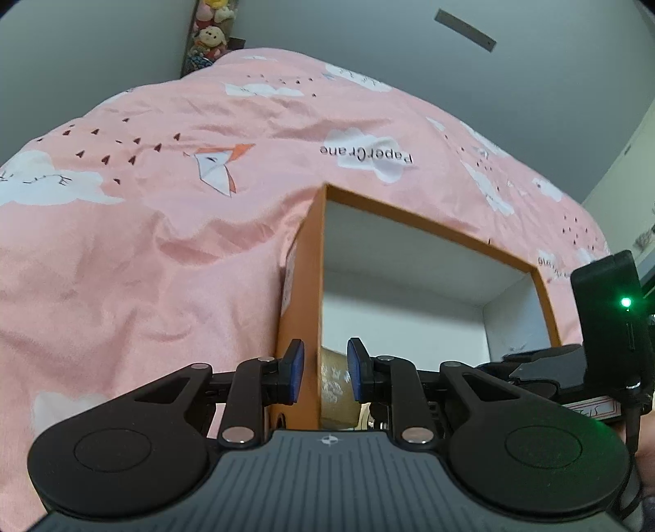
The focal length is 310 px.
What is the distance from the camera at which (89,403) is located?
0.442 feet

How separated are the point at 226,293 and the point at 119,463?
8.65 inches

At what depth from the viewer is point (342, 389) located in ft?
0.749

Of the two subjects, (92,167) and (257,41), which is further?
(257,41)

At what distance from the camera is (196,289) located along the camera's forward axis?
0.251 meters

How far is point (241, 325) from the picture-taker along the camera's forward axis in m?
0.244

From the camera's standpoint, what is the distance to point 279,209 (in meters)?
0.349

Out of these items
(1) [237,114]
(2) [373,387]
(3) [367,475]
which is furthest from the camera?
(1) [237,114]

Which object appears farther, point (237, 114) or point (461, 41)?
point (461, 41)

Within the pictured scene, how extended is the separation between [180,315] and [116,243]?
82 mm

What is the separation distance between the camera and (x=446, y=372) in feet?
0.300

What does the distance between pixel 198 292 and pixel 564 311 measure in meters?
0.485

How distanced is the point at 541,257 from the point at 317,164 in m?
0.558

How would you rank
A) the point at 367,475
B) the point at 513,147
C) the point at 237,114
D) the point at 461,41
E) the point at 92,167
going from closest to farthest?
the point at 367,475, the point at 92,167, the point at 237,114, the point at 461,41, the point at 513,147

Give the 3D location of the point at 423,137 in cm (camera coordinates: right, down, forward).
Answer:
(19.4, -27.9, 56.5)

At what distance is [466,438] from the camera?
5.5 centimetres

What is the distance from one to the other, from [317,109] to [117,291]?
49.5 cm

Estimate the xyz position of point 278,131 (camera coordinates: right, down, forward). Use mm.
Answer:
(-92, -257, 507)

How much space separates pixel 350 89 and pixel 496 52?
1555mm

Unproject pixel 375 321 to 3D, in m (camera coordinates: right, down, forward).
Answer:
(0.049, 0.052, 0.329)

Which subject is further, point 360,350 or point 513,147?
point 513,147

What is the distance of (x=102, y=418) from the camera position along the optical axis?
0.177ft

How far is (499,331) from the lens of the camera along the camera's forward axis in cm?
36.8
